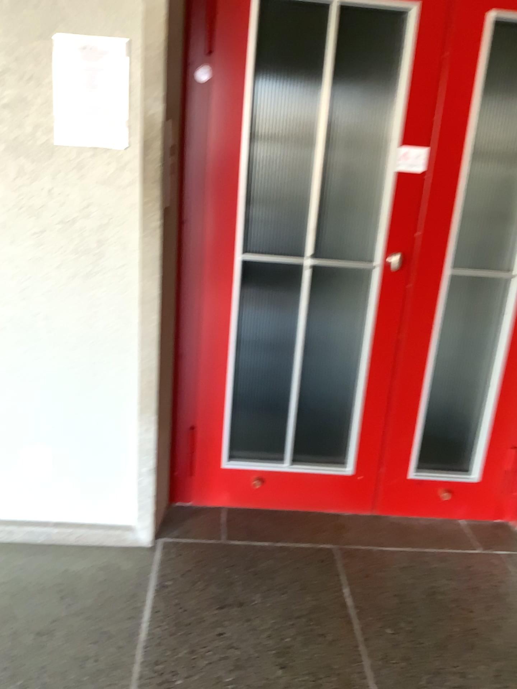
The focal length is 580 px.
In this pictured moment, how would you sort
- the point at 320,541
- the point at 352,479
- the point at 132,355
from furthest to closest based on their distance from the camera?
the point at 352,479
the point at 320,541
the point at 132,355

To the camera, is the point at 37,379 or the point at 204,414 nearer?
the point at 37,379

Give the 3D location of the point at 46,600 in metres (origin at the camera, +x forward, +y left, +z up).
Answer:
(1.87, 0.69, -0.83)

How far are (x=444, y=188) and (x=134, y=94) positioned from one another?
1.12 meters

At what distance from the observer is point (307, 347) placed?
226 centimetres

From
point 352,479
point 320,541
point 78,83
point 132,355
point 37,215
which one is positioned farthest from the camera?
point 352,479

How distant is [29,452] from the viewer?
208cm

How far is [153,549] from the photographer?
2145 mm

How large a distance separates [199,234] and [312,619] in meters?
1.38

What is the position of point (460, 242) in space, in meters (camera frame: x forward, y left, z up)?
(2.20, -0.77, 0.38)

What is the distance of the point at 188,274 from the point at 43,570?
1160mm

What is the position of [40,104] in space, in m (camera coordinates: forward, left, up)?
(1.74, 0.66, 0.71)

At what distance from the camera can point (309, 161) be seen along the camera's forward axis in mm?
2098

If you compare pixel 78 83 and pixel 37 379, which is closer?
pixel 78 83

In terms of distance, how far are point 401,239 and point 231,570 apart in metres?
1.35

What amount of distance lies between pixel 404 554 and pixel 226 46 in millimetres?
1953

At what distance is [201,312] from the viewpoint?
2.21 meters

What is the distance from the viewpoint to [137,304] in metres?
1.92

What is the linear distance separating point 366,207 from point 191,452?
119cm

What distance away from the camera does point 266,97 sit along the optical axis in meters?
4.03

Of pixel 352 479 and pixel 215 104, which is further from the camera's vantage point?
pixel 352 479

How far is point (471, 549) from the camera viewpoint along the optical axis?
2.31 m

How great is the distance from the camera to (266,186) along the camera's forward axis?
2.13 meters
